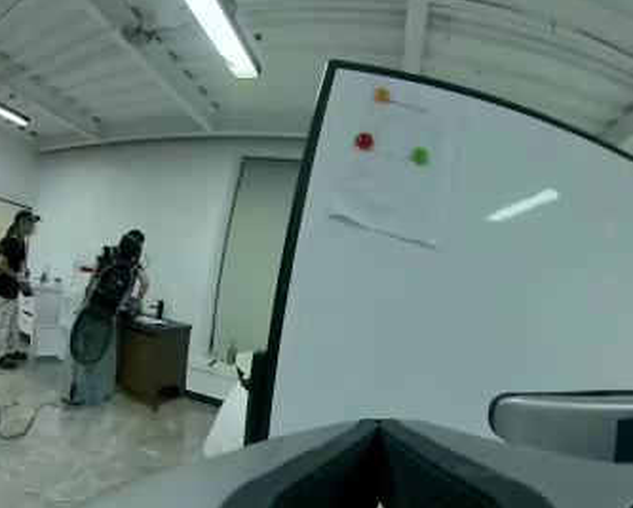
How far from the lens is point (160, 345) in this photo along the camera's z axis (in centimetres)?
244.7

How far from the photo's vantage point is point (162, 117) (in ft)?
10.02

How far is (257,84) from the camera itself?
2.33 metres

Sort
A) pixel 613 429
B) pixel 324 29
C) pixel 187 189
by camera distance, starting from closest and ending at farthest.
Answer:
pixel 613 429, pixel 324 29, pixel 187 189

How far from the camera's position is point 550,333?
40.1 centimetres

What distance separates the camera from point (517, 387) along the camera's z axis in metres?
0.39

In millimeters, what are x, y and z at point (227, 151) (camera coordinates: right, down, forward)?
(-969, -1096, 3047)

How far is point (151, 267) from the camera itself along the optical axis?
299.9 cm

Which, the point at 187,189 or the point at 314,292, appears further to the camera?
the point at 187,189

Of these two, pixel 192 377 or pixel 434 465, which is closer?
pixel 434 465

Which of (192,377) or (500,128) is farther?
(192,377)

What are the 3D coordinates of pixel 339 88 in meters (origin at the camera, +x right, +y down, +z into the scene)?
(0.034, -0.319, 0.521)

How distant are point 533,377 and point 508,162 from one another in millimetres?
413

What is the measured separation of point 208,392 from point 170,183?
88.45 inches

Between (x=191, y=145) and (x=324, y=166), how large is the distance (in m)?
3.19

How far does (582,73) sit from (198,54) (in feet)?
8.94

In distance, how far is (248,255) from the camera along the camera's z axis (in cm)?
285.2

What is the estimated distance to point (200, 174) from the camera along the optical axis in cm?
306.1

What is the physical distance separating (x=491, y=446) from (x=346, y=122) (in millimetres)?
534

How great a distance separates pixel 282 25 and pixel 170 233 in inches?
88.40

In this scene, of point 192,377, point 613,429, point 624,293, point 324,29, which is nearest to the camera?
point 613,429

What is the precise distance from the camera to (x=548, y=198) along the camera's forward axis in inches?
17.44

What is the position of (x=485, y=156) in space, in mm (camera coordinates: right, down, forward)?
(310, -191, 471)
